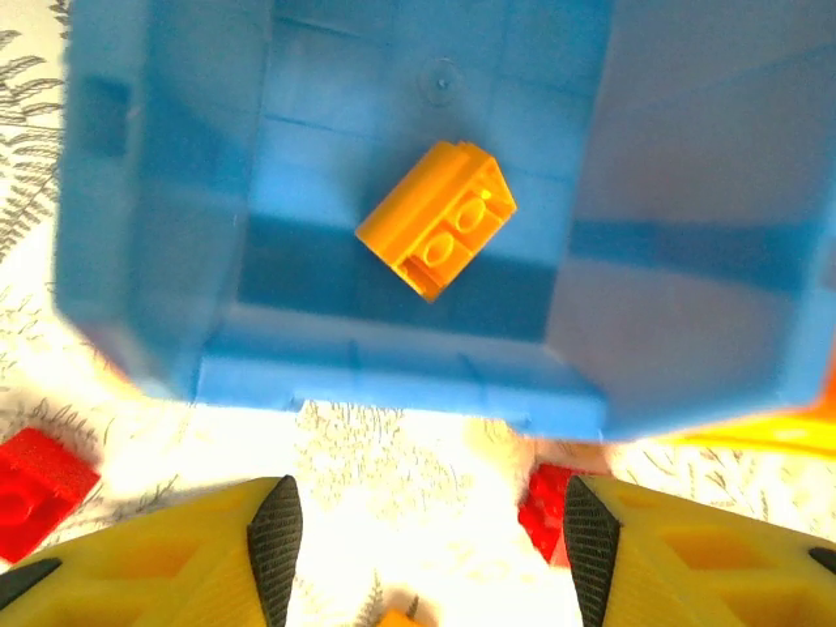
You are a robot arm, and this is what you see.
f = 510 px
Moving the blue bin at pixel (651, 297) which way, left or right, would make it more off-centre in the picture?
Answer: right
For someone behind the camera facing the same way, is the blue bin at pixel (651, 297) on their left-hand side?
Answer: no
